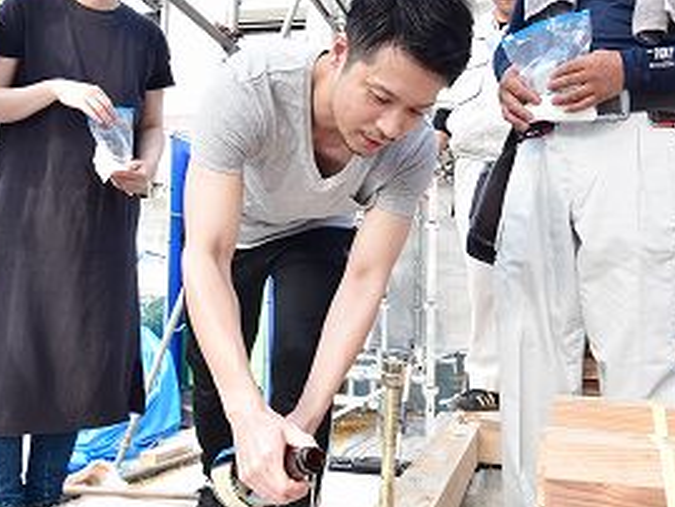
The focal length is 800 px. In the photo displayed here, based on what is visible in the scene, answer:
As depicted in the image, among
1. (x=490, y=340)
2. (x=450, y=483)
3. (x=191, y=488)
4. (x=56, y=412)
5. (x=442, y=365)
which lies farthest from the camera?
(x=442, y=365)

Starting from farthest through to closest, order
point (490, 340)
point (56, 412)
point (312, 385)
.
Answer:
point (490, 340) > point (56, 412) > point (312, 385)

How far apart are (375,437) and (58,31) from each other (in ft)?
8.77

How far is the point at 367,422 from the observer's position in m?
4.84

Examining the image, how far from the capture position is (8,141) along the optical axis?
6.34 feet

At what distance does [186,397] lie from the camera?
4.81 m

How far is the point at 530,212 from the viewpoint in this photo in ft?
5.80

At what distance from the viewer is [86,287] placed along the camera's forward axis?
193 cm

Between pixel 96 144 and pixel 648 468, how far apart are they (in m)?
1.44

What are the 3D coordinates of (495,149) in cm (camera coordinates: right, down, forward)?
(70, -47, 353)

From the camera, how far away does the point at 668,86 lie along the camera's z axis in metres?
1.65

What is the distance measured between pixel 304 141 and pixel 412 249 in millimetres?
3543

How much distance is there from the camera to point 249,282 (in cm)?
203

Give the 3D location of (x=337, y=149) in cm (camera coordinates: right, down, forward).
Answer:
(0, -22, 164)

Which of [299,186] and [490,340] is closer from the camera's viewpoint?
[299,186]

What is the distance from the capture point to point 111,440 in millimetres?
3572

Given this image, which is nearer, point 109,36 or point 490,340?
point 109,36

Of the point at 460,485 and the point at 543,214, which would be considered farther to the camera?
the point at 460,485

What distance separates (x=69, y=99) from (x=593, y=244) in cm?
123

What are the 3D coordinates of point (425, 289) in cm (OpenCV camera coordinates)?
(55, 22, 508)

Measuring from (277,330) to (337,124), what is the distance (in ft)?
1.95

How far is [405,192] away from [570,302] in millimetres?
441

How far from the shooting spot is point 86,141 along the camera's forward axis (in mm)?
1948
